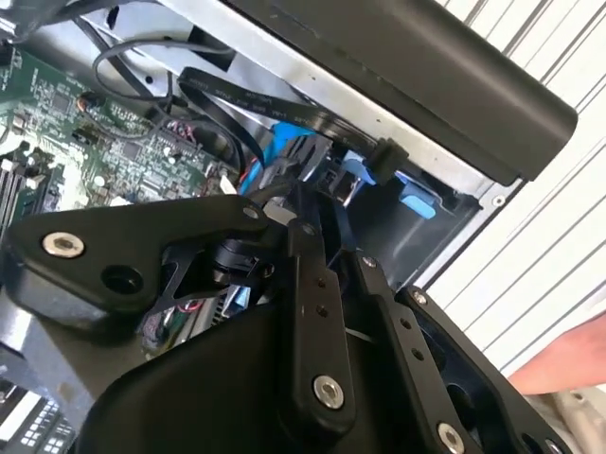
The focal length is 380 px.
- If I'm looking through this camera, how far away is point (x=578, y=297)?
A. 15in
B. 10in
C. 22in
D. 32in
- A. 15in
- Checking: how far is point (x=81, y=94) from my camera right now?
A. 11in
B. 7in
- A. 11in
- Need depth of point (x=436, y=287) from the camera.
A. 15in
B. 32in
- A. 15in
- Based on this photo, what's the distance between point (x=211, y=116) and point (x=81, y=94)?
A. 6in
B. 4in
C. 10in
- A. 6in
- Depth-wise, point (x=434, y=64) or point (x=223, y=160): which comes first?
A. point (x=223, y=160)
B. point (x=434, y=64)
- B. point (x=434, y=64)
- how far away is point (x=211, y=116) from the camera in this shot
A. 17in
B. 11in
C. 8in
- C. 8in
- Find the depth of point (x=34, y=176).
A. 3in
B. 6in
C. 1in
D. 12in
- D. 12in
